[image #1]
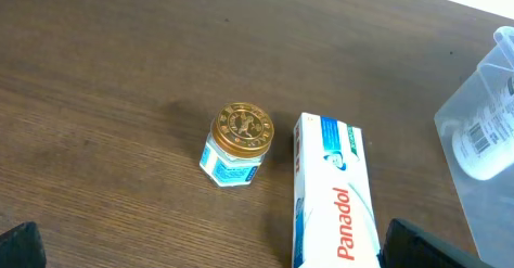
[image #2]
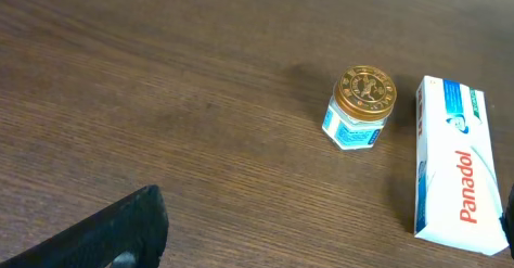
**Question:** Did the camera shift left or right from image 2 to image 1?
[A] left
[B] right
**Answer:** B

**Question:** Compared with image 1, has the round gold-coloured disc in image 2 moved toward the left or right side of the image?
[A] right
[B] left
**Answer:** A

